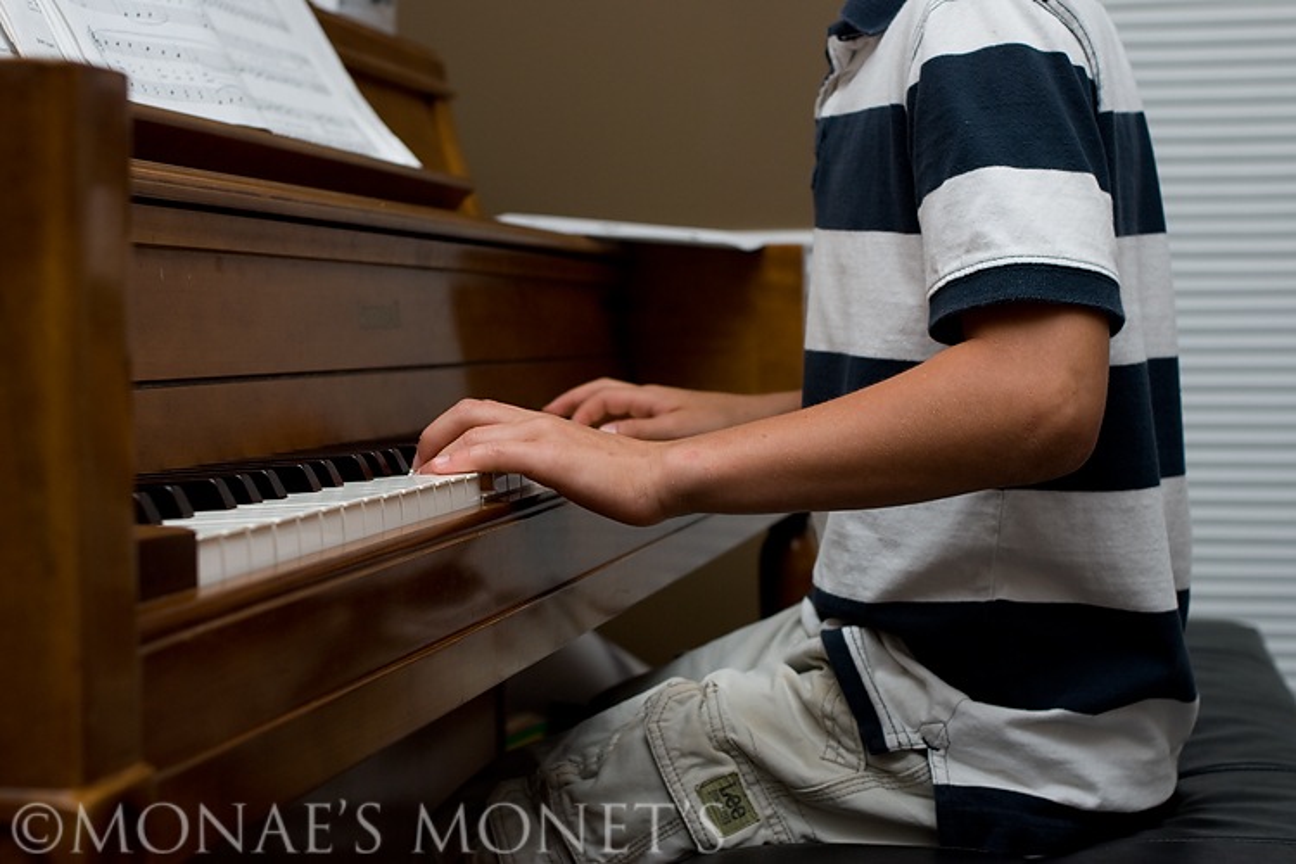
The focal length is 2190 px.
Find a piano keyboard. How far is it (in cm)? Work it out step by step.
Position in the image: (306, 512)
Opposite edges: (158, 522), (531, 484)
Size in the image = sqrt((531 - 158)^2 + (522 - 484)^2) = 375 px
Real size: about 20.0 cm
Depth = focal length * real size / size in the image = 2190 * 20.0 / 375 = 116.8 cm
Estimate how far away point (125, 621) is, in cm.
97.6
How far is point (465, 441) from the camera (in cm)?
131.5
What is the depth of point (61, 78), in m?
0.96
